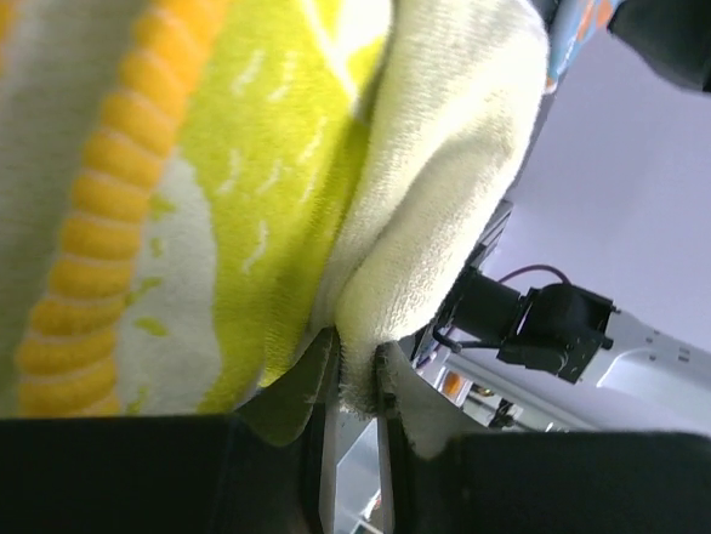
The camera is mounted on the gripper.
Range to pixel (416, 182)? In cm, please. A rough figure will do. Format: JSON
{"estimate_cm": 14}
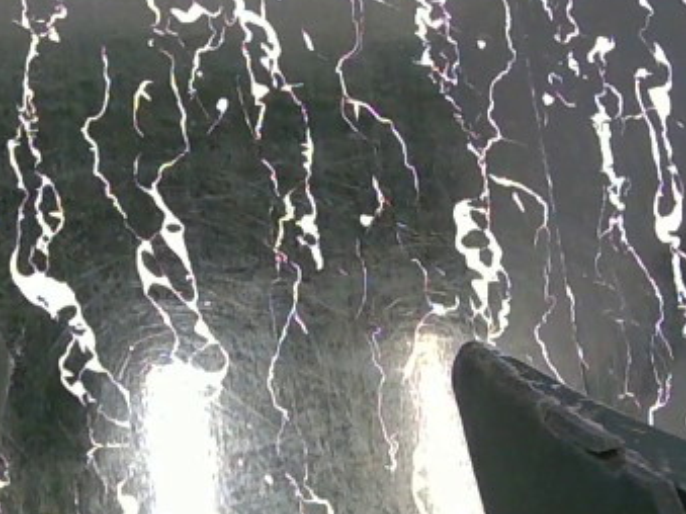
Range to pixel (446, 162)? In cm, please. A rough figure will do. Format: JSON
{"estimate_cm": 42}
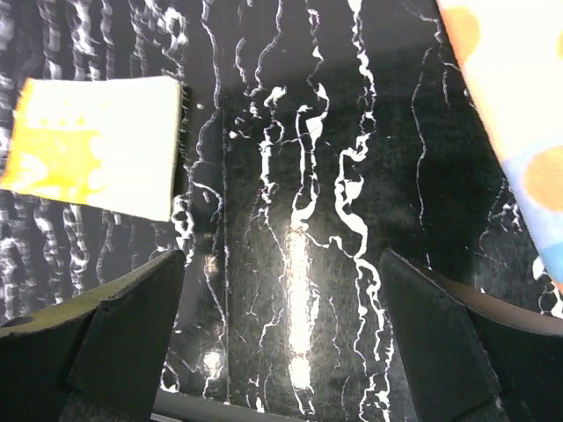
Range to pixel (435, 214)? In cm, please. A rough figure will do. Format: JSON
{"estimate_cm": 25}
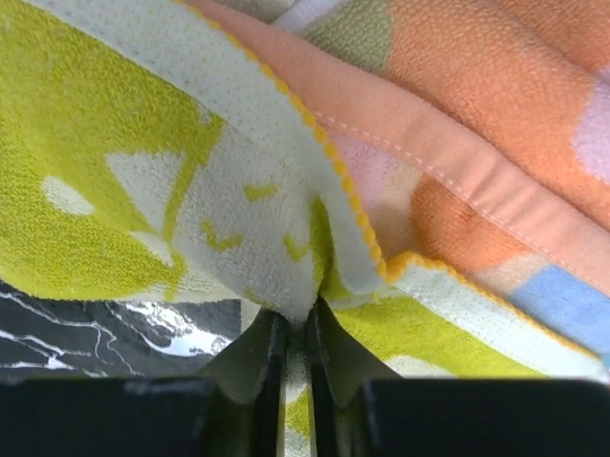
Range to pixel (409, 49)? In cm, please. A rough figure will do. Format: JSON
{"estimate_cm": 12}
